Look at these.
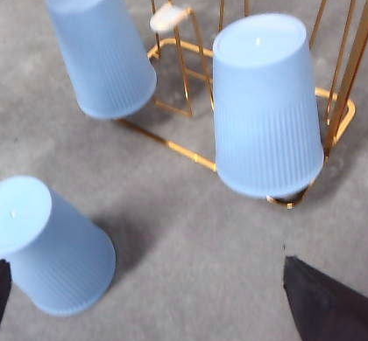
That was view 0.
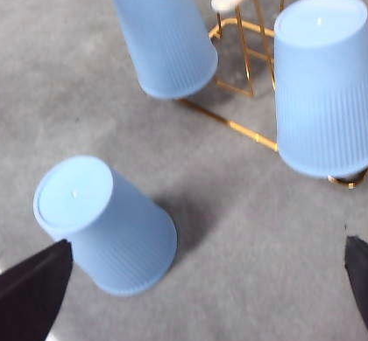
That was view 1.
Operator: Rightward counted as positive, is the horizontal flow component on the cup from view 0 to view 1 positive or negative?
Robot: positive
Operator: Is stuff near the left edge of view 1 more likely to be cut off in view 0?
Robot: yes
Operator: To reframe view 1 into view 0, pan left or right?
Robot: right
